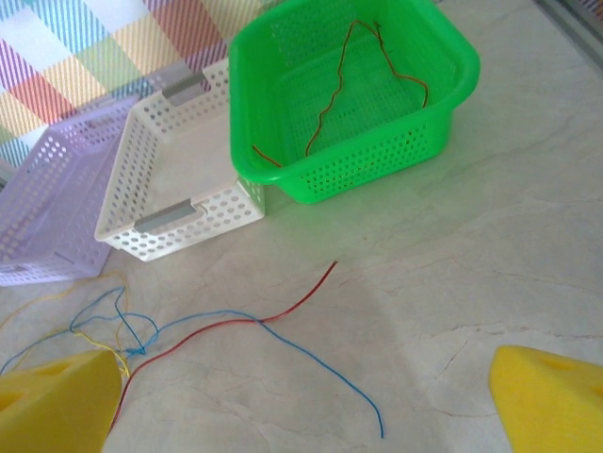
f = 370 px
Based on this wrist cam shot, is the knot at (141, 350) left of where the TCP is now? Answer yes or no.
Yes
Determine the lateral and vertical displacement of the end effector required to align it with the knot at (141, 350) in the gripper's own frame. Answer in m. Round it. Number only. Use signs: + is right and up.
-0.19, -0.25
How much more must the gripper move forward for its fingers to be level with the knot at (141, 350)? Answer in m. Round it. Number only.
0.26
